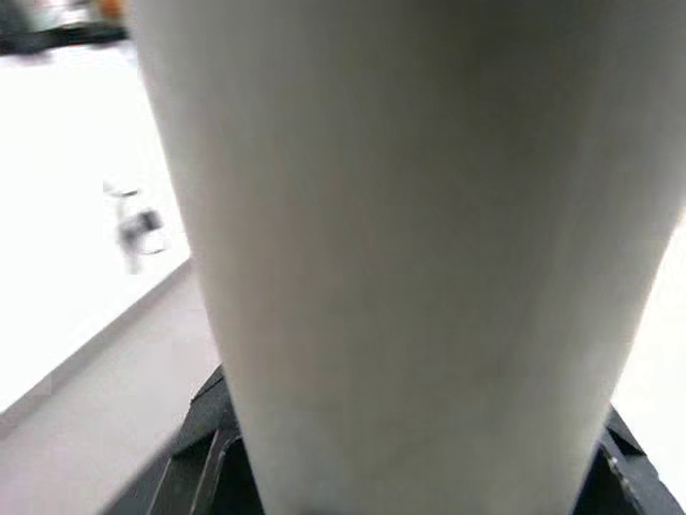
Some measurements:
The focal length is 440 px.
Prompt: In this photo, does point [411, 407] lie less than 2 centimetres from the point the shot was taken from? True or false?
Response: False

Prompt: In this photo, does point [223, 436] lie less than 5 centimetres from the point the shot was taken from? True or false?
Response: False

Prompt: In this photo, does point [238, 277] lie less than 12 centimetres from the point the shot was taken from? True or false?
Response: True

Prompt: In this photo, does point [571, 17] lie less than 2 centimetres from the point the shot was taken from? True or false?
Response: False

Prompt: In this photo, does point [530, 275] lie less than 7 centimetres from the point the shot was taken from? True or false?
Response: True

